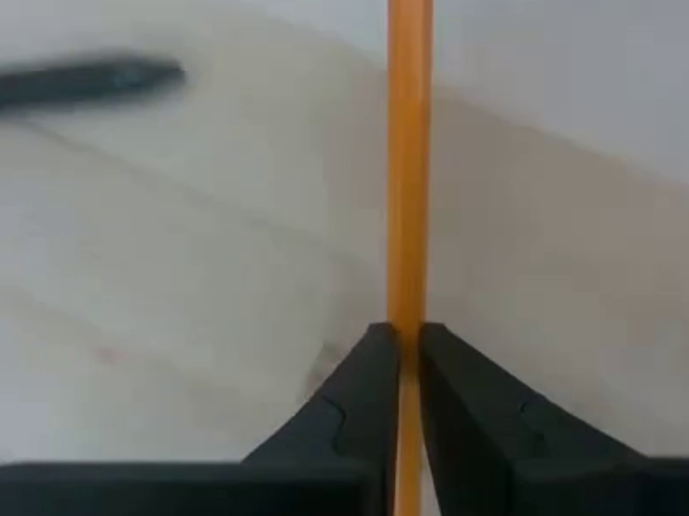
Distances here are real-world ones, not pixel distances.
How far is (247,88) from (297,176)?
0.88 inches

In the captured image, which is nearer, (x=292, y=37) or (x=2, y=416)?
(x=292, y=37)

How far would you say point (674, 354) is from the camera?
0.122 metres

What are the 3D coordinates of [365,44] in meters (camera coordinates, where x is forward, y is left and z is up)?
(0.118, -0.004, 0.046)

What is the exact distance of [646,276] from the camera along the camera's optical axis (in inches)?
4.71

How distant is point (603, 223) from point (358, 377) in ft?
0.230

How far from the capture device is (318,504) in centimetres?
3.6

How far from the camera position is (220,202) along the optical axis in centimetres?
13.1

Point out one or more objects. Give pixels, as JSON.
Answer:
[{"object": "loose pencil", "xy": [406, 138]}]

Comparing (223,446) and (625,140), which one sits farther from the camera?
(223,446)

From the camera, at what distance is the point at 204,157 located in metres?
0.129

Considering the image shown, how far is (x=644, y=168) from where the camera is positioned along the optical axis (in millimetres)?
115

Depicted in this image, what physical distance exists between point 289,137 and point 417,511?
0.093 m

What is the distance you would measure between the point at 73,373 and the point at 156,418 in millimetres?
25

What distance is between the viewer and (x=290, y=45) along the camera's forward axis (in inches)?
4.76

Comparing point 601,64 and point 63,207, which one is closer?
point 601,64

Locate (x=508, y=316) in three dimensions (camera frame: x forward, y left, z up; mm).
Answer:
(126, -37, -13)

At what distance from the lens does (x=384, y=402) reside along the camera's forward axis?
7.2cm
